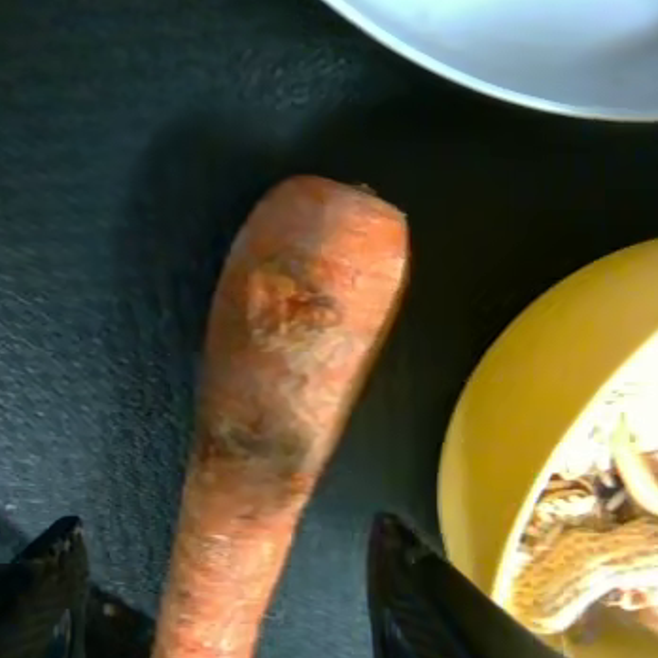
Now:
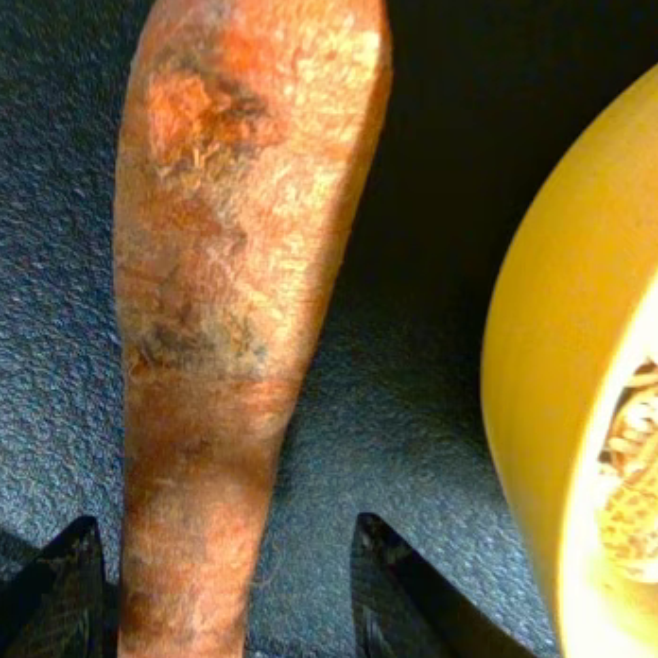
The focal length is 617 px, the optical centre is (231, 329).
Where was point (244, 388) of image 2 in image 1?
[287, 476]
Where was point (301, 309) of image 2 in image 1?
[332, 426]
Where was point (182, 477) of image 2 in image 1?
[233, 535]
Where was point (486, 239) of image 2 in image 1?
[452, 373]
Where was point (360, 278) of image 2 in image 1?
hidden
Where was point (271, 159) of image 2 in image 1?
[331, 334]
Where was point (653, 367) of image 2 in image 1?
[559, 477]
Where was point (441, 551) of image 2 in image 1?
hidden
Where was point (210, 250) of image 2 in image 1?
[282, 386]
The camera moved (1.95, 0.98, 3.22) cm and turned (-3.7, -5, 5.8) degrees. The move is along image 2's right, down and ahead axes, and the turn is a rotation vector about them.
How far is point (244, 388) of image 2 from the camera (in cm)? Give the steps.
Same point in image 1: (287, 476)
Lens distortion: small
With the camera's turn undone = (287, 476) rotated by (3.7, 5, -5.8) degrees = (353, 427)
Shift in x = 353 - 244 = 109 px
Pixels from centre = 353 - 231 = 122 px
Depth = (focal length * move right - pixels from centre * move ahead) / shift = (617 * 1.95 - 122 * 3.22) / 109 = (1203.15 - 392.84) / 109 = 810.31 / 109 = 7.4 cm
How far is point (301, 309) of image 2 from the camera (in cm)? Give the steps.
Same point in image 1: (332, 426)
Lens distortion: small
With the camera's turn undone = (332, 426) rotated by (3.7, 5, -5.8) degrees = (395, 373)
Shift in x = 395 - 301 = 94 px
Pixels from centre = 395 - 231 = 164 px
Depth = (focal length * move right - pixels from centre * move ahead) / shift = (617 * 1.95 - 164 * 3.22) / 94 = (1203.15 - 528.08) / 94 = 675.07 / 94 = 7.2 cm
